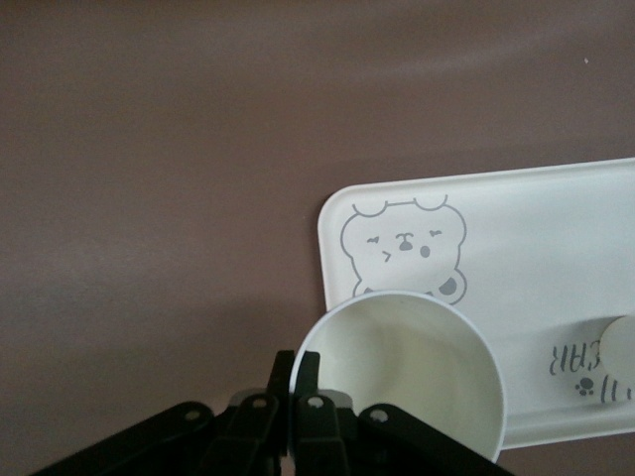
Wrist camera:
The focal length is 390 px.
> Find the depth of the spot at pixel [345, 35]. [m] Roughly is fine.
~0.32 m
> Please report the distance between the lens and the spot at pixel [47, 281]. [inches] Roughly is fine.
~12 in
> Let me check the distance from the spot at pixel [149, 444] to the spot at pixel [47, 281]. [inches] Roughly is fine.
~10 in
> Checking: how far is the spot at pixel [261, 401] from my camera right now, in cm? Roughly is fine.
~12 cm
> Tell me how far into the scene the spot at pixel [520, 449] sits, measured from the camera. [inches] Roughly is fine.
~12 in
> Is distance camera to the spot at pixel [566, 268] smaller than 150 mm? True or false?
false
